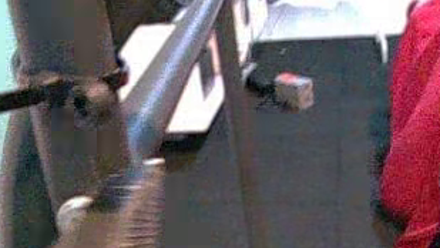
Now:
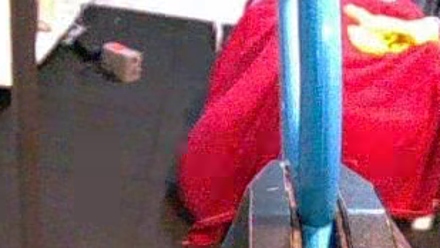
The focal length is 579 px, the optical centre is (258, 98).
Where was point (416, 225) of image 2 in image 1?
out of view
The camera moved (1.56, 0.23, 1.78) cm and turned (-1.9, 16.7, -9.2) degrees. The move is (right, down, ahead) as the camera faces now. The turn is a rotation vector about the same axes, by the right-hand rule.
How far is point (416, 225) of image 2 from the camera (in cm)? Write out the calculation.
Match in image 1: out of view, so can't triangulate
Estimated depth ~ 162.0 cm
